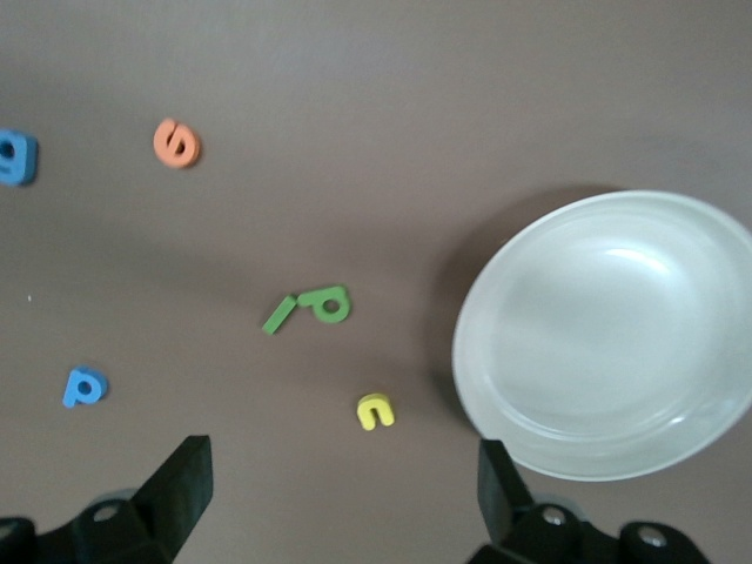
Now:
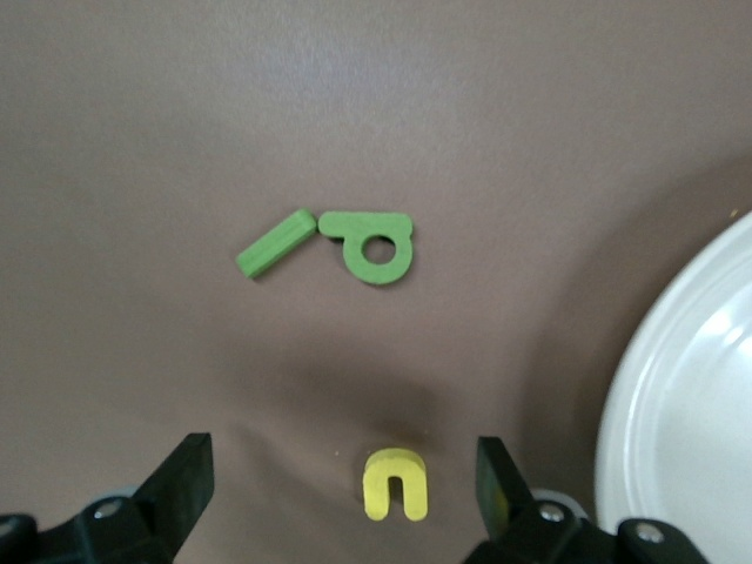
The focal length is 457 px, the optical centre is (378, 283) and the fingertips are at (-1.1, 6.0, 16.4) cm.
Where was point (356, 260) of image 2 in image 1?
[321, 313]
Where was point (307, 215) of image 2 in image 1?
[291, 298]
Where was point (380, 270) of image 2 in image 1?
[335, 316]
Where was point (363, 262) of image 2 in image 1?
[325, 314]
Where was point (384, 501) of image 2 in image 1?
[371, 420]
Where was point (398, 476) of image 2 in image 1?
[374, 407]
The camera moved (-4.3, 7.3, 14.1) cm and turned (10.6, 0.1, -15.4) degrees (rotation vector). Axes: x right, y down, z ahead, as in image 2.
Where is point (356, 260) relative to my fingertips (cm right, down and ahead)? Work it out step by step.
Match in image 1: (321, 313)
Lens distortion: small
Corrected for the turn = (321, 313) rotated by (-10.6, -0.1, 15.4) degrees = (301, 382)
Parallax in y = 382 − 260 = 122 px
Pixels from centre = 382 − 283 = 99 px
Depth = (focal length × move down − pixels from centre × move ahead) ÷ parallax = (457 × 7.3 − 99 × 14.1) ÷ 122 = (3336.1 − 1395.9) ÷ 122 = 1940.2 ÷ 122 = 15.9 cm
Right of the camera = (x − centre x) × depth ÷ focal length = (356 − 378) × 15.9 ÷ 457 = -0.8 cm
Down from the camera = (y − centre y) × depth ÷ focal length = (260 − 283) × 15.9 ÷ 457 = -0.8 cm
Offset = (right, down, depth) − fingertips = (-0.8, -0.8, 15.9) − (-1.1, 6.0, 16.4) = (0.3, -6.8, -0.5) cm
Would closing now pinch that exact spot? no
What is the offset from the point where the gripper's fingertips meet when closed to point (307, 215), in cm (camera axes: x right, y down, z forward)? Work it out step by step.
Match in image 1: (291, 298)
Lens distortion: small
Corrected for the turn = (291, 298) rotated by (-10.6, -0.1, 15.4) degrees = (276, 359)
Parallax in y = 359 − 215 = 144 px
Pixels from centre = 359 − 283 = 76 px
Depth = (focal length × move down − pixels from centre × move ahead) ÷ parallax = (457 × 7.3 − 76 × 14.1) ÷ 144 = (3336.1 − 1071.6) ÷ 144 = 2264.5 ÷ 144 = 15.7 cm
Right of the camera = (x − centre x) × depth ÷ focal length = (307 − 378) × 15.7 ÷ 457 = -2.4 cm
Down from the camera = (y − centre y) × depth ÷ focal length = (215 − 283) × 15.7 ÷ 457 = -2.3 cm
Offset = (right, down, depth) − fingertips = (-2.4, -2.3, 15.7) − (-1.1, 6.0, 16.4) = (-1.3, -8.3, -0.7) cm
Would closing now pinch that exact spot? no
